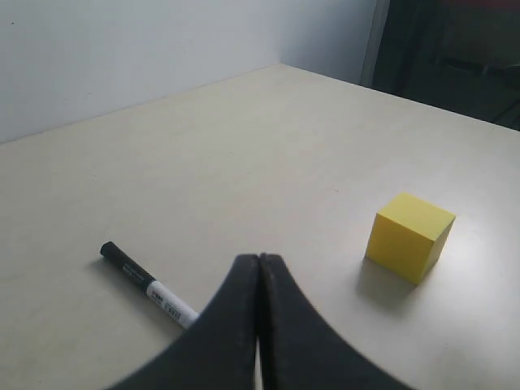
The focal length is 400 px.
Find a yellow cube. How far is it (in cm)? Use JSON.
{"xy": [408, 236], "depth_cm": 38.5}
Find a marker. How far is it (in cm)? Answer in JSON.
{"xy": [147, 281], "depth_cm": 37.0}
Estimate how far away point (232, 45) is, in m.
0.907
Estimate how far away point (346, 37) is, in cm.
130.1
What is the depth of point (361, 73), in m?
1.498
